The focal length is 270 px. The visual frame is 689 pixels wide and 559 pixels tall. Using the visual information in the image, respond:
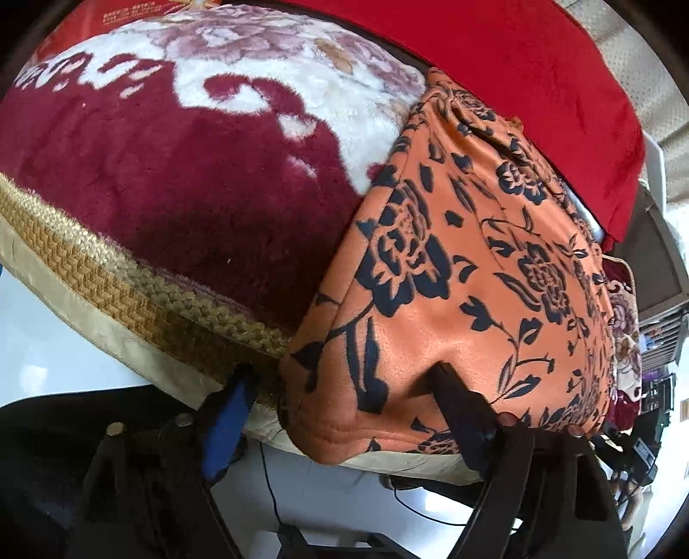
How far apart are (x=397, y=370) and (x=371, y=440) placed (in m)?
0.033

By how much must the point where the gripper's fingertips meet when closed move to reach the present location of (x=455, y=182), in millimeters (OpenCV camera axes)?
(73, -108, 21)

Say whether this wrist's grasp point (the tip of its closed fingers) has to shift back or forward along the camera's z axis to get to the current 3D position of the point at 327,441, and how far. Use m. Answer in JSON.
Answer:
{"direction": "back", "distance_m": 0.046}

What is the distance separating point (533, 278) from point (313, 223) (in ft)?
0.494

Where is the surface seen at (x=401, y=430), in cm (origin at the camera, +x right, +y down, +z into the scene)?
(2.5, 5.7, 9.9)

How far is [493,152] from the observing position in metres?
0.174

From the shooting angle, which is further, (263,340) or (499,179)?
(499,179)

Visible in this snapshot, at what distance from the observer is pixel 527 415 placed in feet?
0.403

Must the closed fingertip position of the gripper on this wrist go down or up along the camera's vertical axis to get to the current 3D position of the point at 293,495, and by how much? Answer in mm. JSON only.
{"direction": "down", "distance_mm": 398}

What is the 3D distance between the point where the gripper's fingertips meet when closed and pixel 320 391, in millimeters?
50

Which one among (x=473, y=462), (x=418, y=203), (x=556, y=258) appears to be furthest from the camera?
(x=556, y=258)

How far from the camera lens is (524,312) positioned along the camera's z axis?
130mm

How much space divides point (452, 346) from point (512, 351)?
4.7 cm

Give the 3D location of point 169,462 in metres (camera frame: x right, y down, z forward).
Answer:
(-0.047, 0.046, 0.049)

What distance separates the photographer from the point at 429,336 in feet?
0.330

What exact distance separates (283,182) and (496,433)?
0.385 feet

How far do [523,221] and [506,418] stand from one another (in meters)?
0.177

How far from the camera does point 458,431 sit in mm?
76

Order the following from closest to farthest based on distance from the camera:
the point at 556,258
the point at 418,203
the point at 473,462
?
the point at 473,462
the point at 418,203
the point at 556,258

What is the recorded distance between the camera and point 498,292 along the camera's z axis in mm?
127

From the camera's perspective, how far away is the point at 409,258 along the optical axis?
0.106 metres

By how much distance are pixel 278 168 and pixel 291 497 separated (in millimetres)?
602

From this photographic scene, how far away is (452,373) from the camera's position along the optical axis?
0.306 ft

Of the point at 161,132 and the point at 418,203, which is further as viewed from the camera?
the point at 418,203

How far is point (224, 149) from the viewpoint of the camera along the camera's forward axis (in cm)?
8.4

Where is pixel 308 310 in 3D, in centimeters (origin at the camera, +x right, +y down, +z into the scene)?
(-1.2, 0.5, 8.7)
